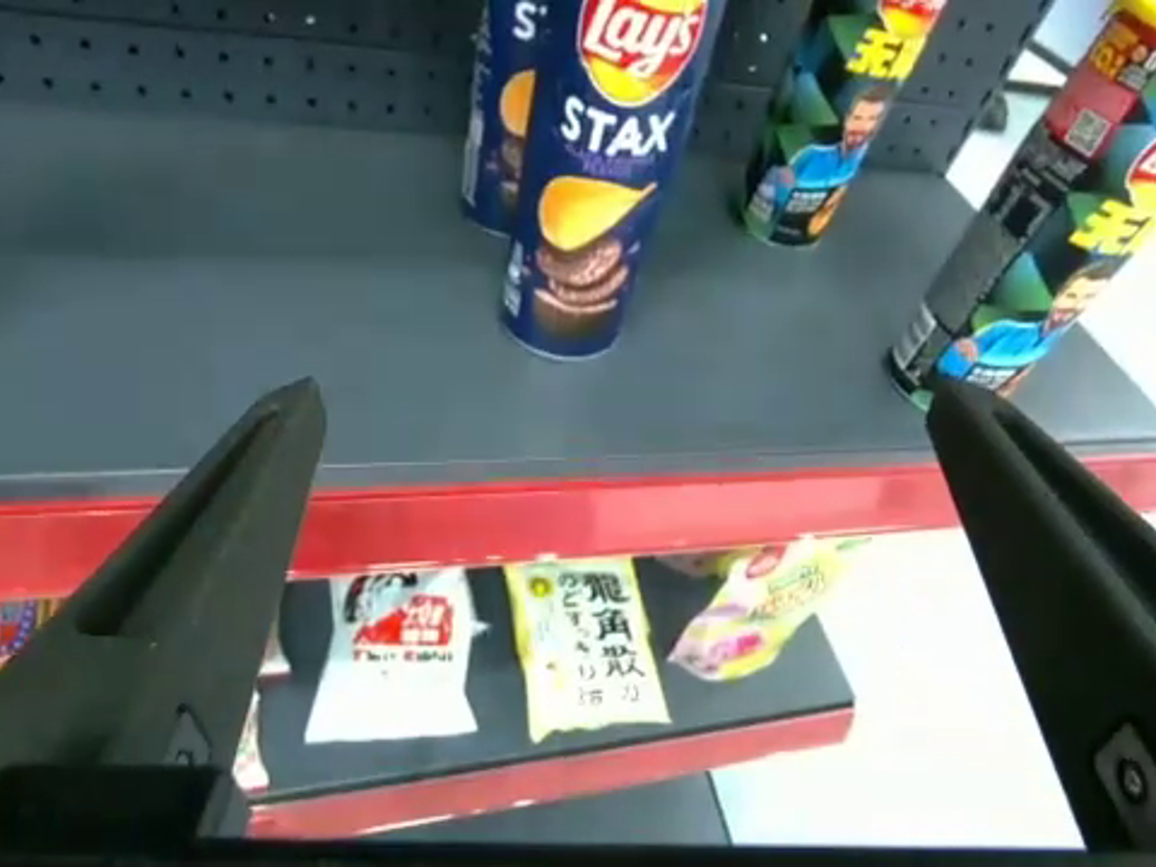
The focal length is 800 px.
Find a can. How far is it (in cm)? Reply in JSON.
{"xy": [624, 46], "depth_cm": 28.3}
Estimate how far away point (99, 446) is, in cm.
31.2
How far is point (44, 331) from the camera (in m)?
0.348
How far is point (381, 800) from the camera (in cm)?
66.1
